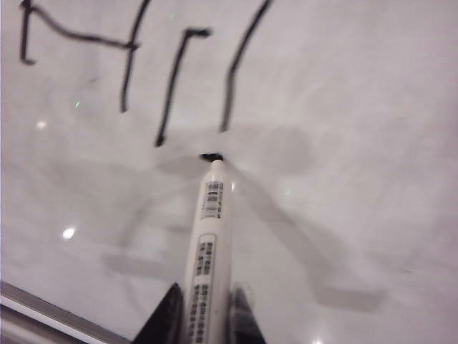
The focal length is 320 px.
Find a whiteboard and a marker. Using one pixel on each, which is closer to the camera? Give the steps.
Whiteboard: at (343, 143), depth ≈ 15.8 cm
Marker: at (209, 244), depth ≈ 11.1 cm
Depths: 11.1 < 15.8
Closer: marker
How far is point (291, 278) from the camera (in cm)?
21.0
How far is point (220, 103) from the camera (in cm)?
16.1
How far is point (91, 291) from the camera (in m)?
0.266
